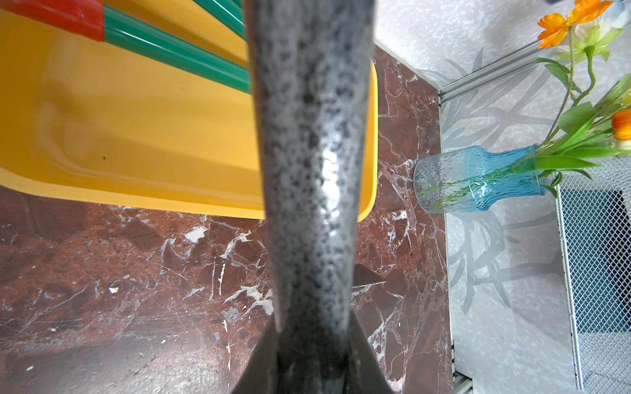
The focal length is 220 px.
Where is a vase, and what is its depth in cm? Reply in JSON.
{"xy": [463, 179], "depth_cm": 42.5}
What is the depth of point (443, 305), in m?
0.523
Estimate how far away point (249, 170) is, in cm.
27.7
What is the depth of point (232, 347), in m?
0.252
